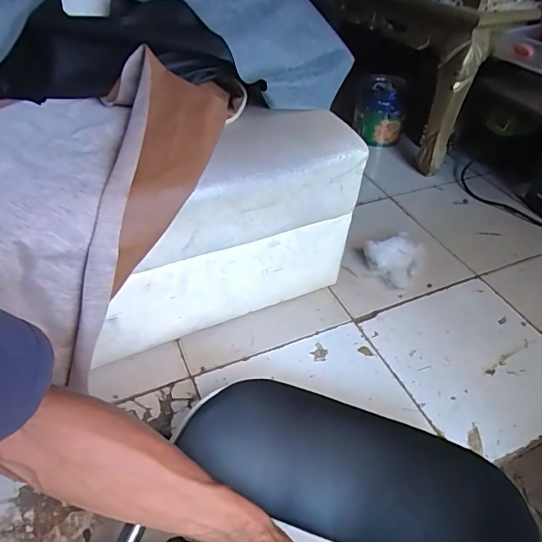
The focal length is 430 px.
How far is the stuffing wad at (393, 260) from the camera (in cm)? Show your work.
Endpoints: (363, 254), (425, 254)
Actual span ≈ 12.4 cm
Span in pixels = 425 - 363 = 62 px
Distance = focal length × actual span / span in pixels = 430 × 12.4 / 62 = 86.0 cm
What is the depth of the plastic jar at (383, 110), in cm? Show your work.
Endpoints: (379, 74), (379, 146)
Actual span ≈ 20.9 cm
Span in pixels = 146 - 74 = 72 px
Distance = focal length × actual span / span in pixels = 430 × 20.9 / 72 = 124.8 cm
